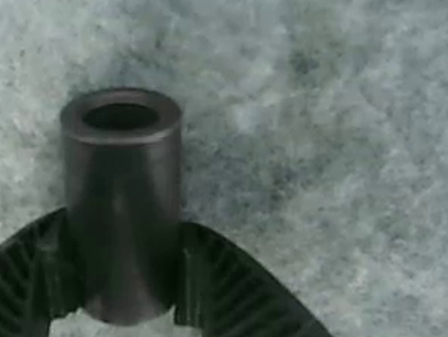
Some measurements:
<question>Teleop here, how wide is the sleeve so I can set the jaws, in cm? Leave out the unit.</question>
<answer>1.8</answer>
<question>Could you tell me how long the sleeve is in the real world, in cm? Leave out the unit.</question>
<answer>4.0</answer>
